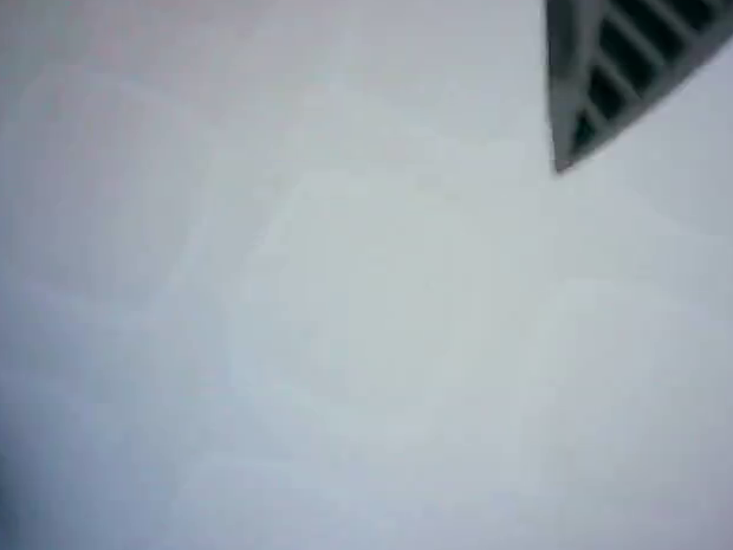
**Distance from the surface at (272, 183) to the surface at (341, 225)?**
4.1 cm.

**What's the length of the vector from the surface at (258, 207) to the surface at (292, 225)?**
2.0 cm.

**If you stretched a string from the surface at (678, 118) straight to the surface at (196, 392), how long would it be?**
28.4 cm.

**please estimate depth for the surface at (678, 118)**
27.3 cm.

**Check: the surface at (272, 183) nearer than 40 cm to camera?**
Yes.

